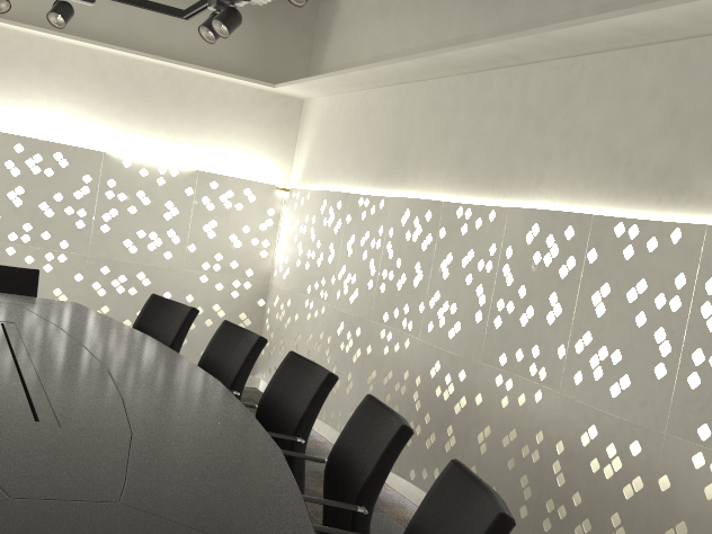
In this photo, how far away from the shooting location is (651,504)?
2998mm

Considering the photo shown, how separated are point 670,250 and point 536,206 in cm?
94

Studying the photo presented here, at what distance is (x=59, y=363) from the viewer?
10.0 ft

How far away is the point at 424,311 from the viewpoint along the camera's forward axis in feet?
15.2

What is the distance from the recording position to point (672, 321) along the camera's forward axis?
3048 millimetres

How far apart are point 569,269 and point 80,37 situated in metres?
3.78

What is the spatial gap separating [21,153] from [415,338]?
114 inches

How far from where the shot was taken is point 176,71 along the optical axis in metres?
6.64

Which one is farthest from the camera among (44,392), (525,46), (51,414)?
(525,46)

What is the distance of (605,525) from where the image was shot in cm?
319

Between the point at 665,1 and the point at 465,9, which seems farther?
the point at 465,9

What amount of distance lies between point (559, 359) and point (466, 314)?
2.37 feet

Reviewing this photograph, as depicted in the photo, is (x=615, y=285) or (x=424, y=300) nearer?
(x=615, y=285)

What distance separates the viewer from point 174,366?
3338mm

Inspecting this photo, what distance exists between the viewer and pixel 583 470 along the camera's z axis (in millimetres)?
3332

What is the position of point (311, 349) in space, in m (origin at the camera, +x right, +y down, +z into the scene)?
(-0.26, 0.49, 5.94)

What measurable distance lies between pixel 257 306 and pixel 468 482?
4911 millimetres

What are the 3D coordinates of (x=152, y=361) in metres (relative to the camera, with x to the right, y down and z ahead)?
(-0.68, 0.32, 3.38)

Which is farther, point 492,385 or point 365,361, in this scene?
point 365,361

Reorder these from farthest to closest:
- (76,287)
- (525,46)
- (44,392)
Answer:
1. (76,287)
2. (525,46)
3. (44,392)

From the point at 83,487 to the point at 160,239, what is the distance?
4.80 meters

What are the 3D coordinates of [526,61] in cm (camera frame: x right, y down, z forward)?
(71, -86, 419)

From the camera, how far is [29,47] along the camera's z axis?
630 cm
